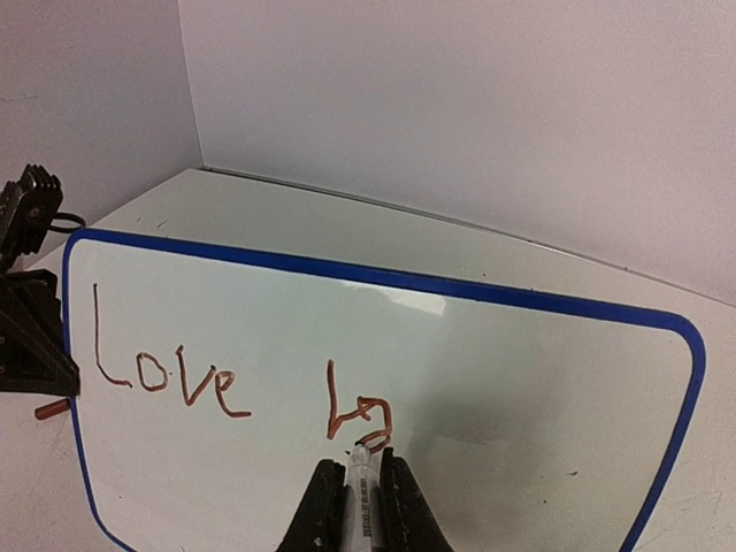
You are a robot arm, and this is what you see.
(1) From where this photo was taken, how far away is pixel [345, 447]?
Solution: 0.137 m.
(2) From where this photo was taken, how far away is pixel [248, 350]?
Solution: 0.145 m.
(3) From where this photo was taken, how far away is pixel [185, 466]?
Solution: 0.162 m.
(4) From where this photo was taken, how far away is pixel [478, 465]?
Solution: 0.124 m.
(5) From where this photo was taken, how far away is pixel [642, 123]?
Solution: 0.383 m.
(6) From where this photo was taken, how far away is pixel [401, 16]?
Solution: 0.466 m.
